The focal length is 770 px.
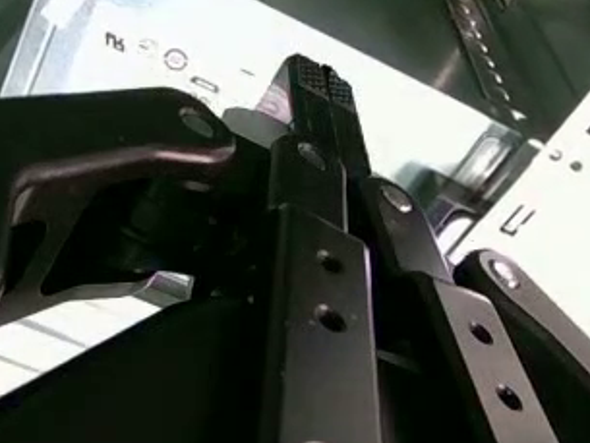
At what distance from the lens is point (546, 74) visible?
0.25 meters

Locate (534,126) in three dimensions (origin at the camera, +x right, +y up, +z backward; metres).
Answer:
(0.069, 0.028, -0.221)

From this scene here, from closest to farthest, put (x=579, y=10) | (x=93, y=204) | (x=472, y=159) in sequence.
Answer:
1. (x=93, y=204)
2. (x=472, y=159)
3. (x=579, y=10)

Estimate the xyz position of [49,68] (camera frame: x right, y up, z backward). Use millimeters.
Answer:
(-69, 43, -210)

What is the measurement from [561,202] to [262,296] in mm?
151

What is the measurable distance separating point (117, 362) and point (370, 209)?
55 millimetres

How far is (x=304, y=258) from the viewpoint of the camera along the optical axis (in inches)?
3.59

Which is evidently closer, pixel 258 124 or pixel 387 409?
pixel 387 409

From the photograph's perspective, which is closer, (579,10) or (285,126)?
(285,126)

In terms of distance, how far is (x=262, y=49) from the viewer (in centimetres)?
20.6

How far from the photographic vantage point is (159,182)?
0.11 m

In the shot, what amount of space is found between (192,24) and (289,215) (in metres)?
0.12

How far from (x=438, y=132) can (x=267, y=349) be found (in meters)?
0.15

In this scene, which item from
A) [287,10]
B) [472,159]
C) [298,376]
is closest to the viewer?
[298,376]

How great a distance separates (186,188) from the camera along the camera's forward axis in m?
0.11

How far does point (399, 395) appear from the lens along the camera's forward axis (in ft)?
0.30

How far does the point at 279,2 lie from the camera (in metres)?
0.20

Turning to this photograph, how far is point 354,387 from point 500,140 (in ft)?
0.52

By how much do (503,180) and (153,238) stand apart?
137 mm

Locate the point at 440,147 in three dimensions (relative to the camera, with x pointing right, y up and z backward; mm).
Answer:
(42, 22, -224)

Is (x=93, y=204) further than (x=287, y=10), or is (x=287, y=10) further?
(x=287, y=10)

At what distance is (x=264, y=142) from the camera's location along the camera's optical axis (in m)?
0.13

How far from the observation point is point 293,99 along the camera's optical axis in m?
0.14
